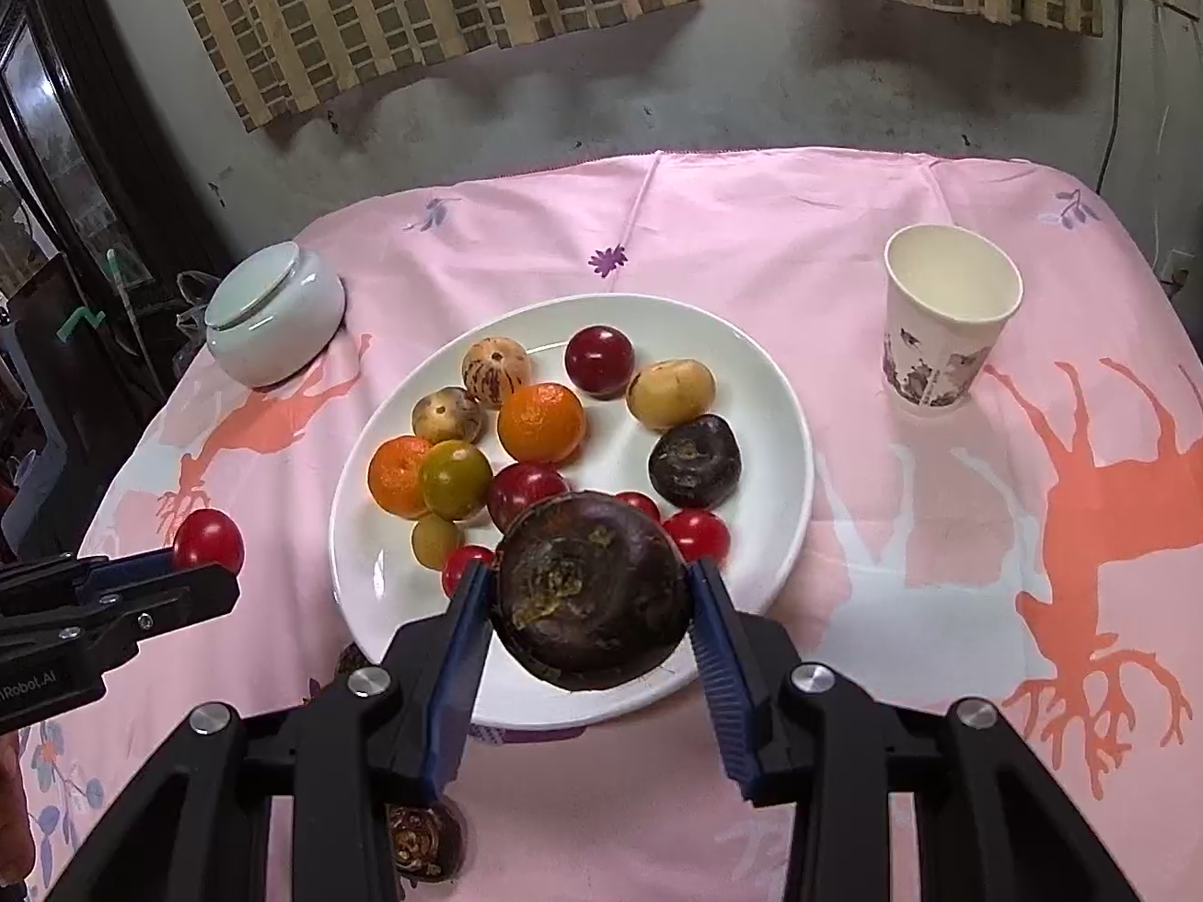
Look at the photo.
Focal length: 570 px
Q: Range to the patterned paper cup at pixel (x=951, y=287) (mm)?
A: 250 millimetres
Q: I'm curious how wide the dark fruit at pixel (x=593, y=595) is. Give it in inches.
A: 1.5 inches
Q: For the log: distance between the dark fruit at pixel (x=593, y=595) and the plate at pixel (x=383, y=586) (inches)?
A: 8.7 inches
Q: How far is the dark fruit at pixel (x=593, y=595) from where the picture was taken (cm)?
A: 10.7 centimetres
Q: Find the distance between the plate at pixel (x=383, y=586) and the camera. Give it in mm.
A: 286 millimetres
